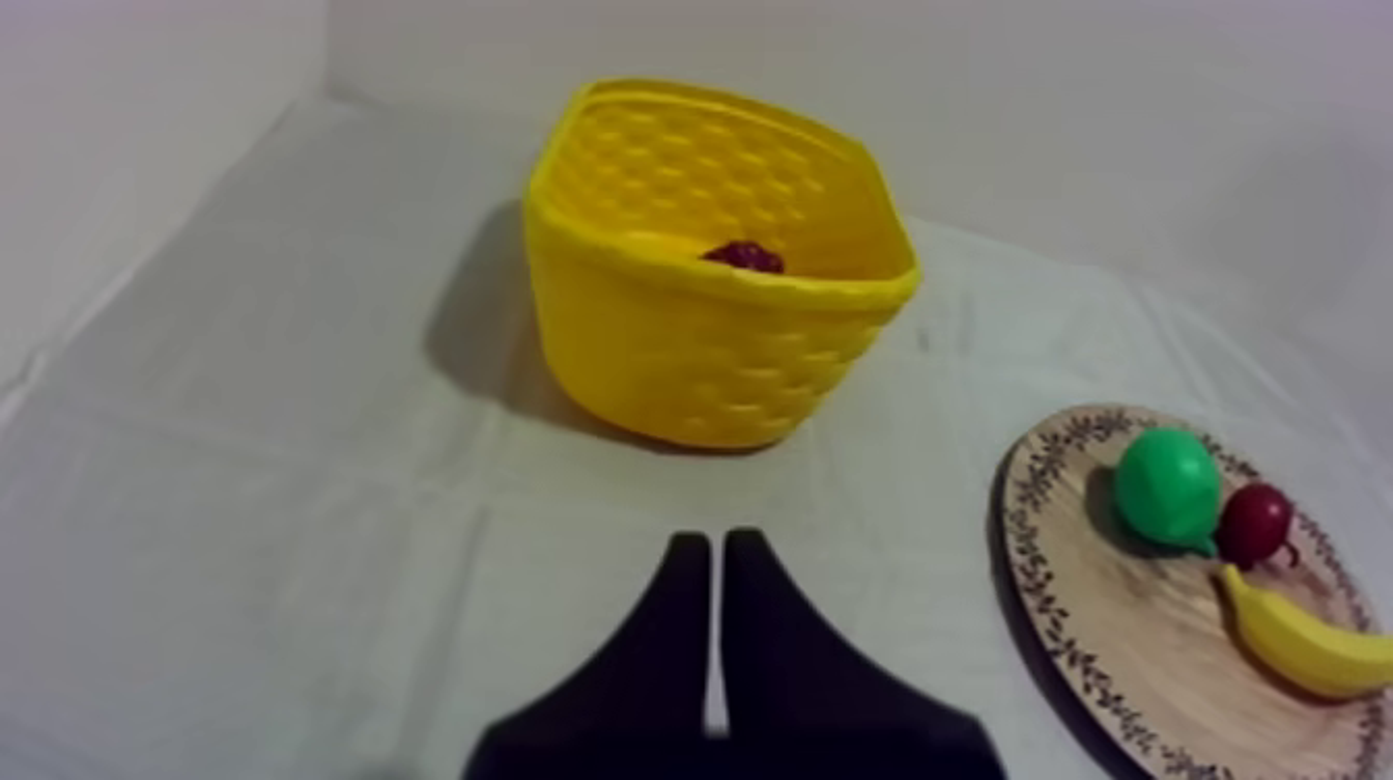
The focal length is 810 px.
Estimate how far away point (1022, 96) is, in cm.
62.0
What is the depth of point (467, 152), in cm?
60.8
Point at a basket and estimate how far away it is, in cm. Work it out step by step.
Pixel: (705, 332)
Endpoints: (525, 216), (886, 324)
Size in pixels = sqrt((886 - 525)**2 + (324 - 216)**2) = 377 px
Real size ~ 17.0 cm
Depth = focal length * real size / size in pixels = 810 * 17.0 / 377 = 36.5 cm
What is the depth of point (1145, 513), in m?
0.406
